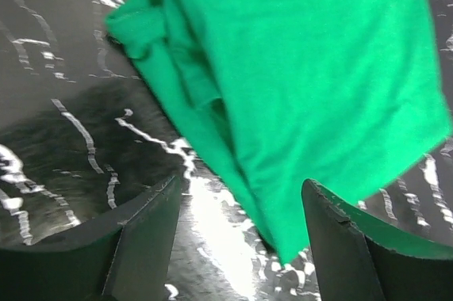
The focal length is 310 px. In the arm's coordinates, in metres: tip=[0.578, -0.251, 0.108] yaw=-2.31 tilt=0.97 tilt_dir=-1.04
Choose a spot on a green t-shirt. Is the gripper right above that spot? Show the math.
Green t-shirt: pixel (290, 65)
Going straight down, the gripper lands at: (194, 176)
Error right in the picture ≈ 0.063 m
Error up in the picture ≈ 0.085 m
Picture right, in the arm's axes = (cos(yaw), sin(yaw)) = (cos(-2.31), sin(-2.31)) = (-0.674, -0.739)
Picture up, in the arm's axes = (-sin(yaw), cos(yaw)) = (0.739, -0.674)
Move = error right · picture right + error up · picture up = 0.063 · (-0.674, -0.739) + 0.085 · (0.739, -0.674) = (0.020, -0.104) m
New position = tip + move = (0.578, -0.251) + (0.020, -0.104) = (0.598, -0.355) m
Distance to move = √(0.020² + (-0.104)²) = 0.106 m
Lined up (within 0.02 m)? 0.106 ≥ 0.02, so no
